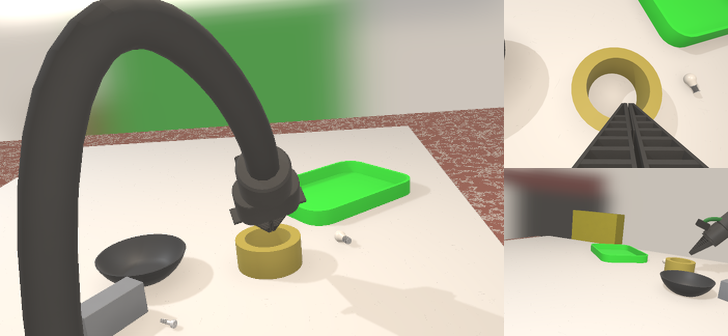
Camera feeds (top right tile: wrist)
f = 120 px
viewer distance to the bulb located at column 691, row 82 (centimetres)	20
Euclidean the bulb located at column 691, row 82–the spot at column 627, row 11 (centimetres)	19
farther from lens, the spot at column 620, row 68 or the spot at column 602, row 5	spot at column 602, row 5
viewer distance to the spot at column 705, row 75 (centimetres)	23
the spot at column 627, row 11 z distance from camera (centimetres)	25
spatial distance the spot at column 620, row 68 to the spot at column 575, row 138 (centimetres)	12
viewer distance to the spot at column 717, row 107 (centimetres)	20
